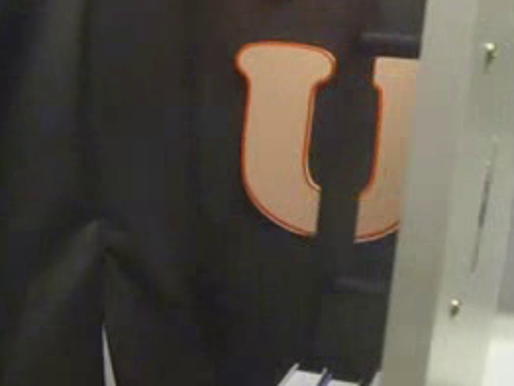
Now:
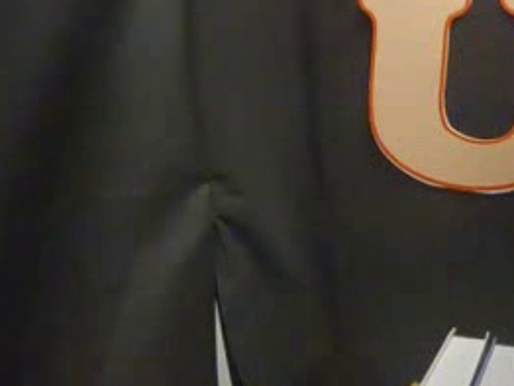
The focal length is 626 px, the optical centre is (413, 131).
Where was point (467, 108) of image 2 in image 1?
[327, 165]
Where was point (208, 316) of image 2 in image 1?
[97, 339]
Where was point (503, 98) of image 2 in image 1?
[359, 158]
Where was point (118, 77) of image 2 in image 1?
[18, 123]
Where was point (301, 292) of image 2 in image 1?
[177, 319]
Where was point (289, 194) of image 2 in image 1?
[167, 231]
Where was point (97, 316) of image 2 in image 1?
out of view
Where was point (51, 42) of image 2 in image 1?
out of view
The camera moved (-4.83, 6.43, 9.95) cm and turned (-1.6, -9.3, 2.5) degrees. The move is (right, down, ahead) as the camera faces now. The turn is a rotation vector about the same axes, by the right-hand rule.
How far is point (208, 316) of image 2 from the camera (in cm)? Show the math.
Same point in image 1: (97, 339)
Lens distortion: too large to triangulate
Depth by eye ≈ 87.2 cm
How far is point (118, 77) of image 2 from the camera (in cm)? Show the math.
Same point in image 1: (18, 123)
Lens distortion: too large to triangulate
Depth by eye ≈ 74.0 cm
